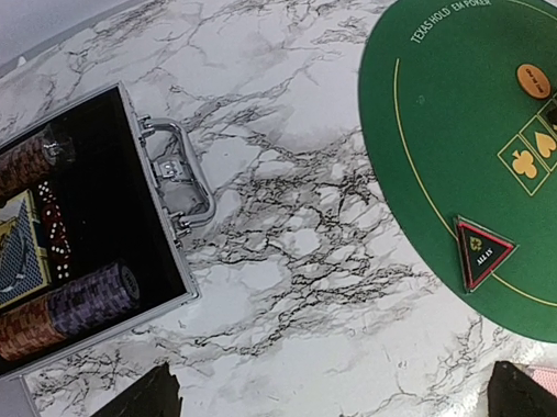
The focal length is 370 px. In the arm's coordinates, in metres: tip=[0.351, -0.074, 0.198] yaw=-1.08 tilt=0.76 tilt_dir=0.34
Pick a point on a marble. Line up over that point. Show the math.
Marble: pixel (323, 341)
Where the gripper would land: (299, 343)
Gap right in the picture ≈ 0.019 m
Gap up in the picture ≈ 0.001 m
Picture right, in the arm's axes = (cos(yaw), sin(yaw)) = (cos(-1.08), sin(-1.08)) = (0.471, -0.882)
Picture up, in the arm's axes = (-sin(yaw), cos(yaw)) = (0.882, 0.471)
Move = gap right × picture right + gap up × picture up = 0.019 × (0.471, -0.882) + 0.001 × (0.882, 0.471) = (0.010, -0.016) m
Target = tip + move = (0.351, -0.074) + (0.010, -0.016) = (0.361, -0.090) m
Length of the move = √(0.010² + (-0.016)²) = 0.019 m
Lined up before moving (within 0.02 m)? 0.019 < 0.02, so yes
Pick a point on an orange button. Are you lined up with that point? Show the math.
Orange button: pixel (533, 80)
Where the gripper would land: (299, 343)
Gap right in the picture ≈ 0.276 m
Gap up in the picture ≈ 0.273 m
Picture right, in the arm's axes = (cos(yaw), sin(yaw)) = (cos(-1.08), sin(-1.08)) = (0.471, -0.882)
Picture up, in the arm's axes = (-sin(yaw), cos(yaw)) = (0.882, 0.471)
Move = gap right × picture right + gap up × picture up = 0.276 × (0.471, -0.882) + 0.273 × (0.882, 0.471) = (0.371, -0.115) m
Target = tip + move = (0.351, -0.074) + (0.371, -0.115) = (0.722, -0.189) m
Length of the move = √(0.371² + (-0.115)²) = 0.388 m
Lined up (within 0.02 m)? 0.388 ≥ 0.02, so no
